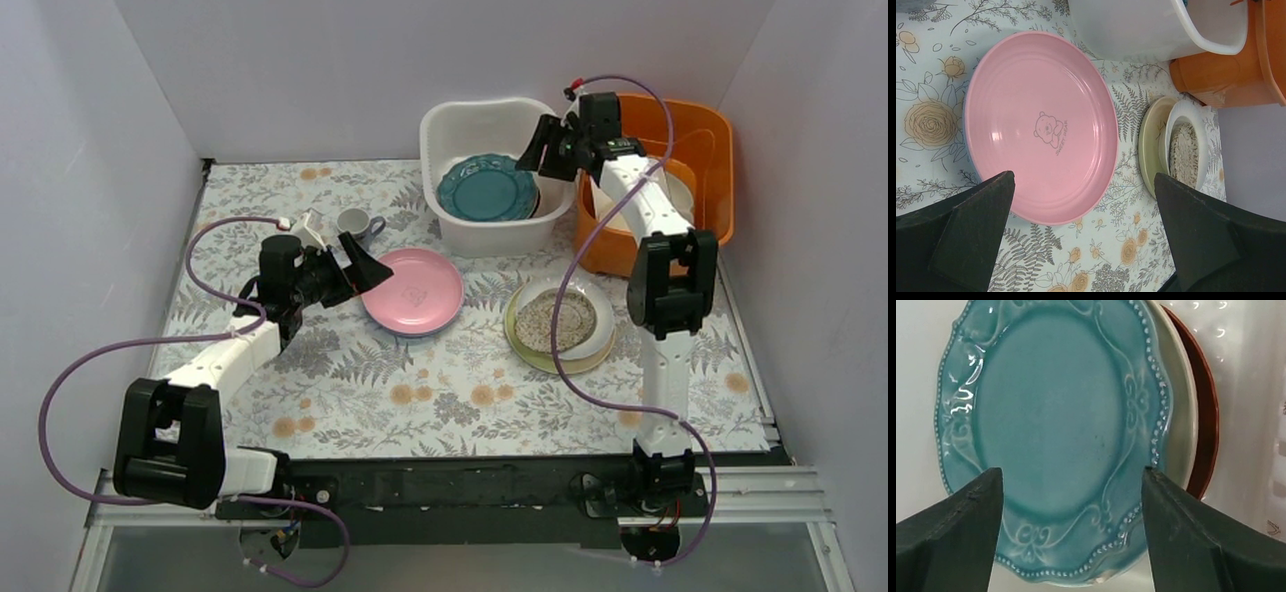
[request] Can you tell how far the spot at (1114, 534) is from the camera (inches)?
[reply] 8.2 inches
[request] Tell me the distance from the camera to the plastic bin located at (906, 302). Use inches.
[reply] 10.8 inches
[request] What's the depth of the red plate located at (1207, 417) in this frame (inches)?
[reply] 8.1 inches
